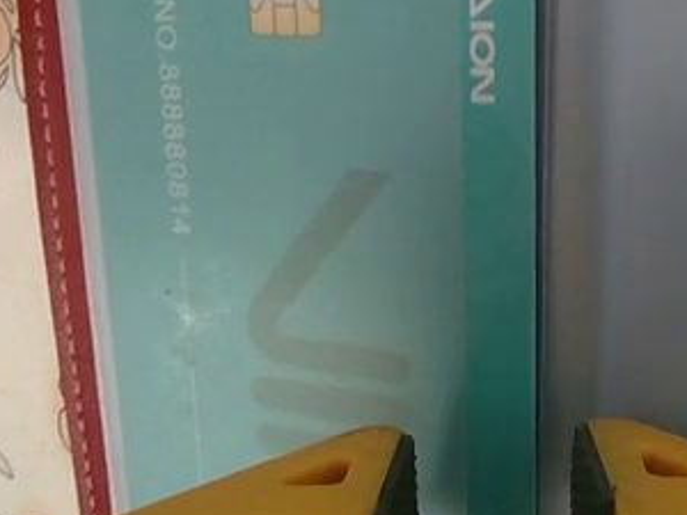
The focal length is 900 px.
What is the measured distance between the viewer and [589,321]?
9.2 cm

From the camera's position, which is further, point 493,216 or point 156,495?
point 156,495

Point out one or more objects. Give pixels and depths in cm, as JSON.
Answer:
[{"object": "teal credit card", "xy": [305, 280], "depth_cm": 10.5}]

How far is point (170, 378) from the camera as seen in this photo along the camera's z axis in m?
0.120

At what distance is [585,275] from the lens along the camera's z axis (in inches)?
3.59

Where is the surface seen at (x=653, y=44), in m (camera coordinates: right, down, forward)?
(0.029, -0.020, 0.080)

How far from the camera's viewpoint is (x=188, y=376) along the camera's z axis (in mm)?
118

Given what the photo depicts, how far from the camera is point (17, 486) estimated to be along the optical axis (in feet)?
0.513

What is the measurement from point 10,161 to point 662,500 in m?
0.103

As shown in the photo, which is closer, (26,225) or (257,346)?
(257,346)

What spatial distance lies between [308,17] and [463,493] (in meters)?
0.055

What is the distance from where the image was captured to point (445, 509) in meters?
0.105

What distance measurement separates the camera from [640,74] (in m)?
0.081

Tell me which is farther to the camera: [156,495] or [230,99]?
[156,495]

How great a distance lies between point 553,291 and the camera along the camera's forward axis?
94 millimetres

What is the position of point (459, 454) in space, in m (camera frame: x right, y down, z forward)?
(0.013, 0.022, 0.102)

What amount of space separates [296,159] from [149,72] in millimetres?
21

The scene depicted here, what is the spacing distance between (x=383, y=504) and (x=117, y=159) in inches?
2.23
